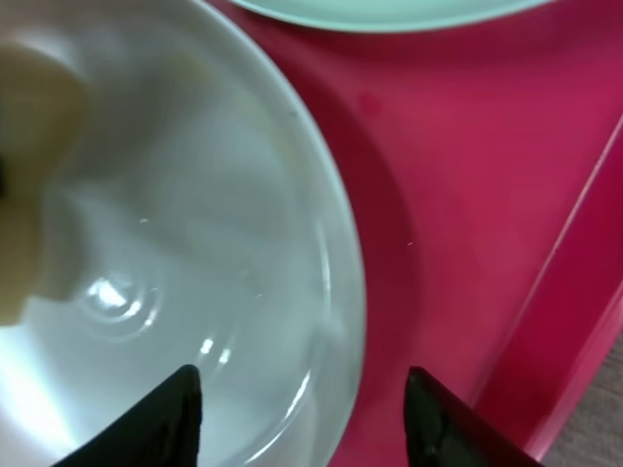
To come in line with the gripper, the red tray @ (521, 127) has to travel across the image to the left.
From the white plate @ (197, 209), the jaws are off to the right as seen in the photo.
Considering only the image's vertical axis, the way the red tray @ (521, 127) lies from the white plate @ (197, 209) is up.
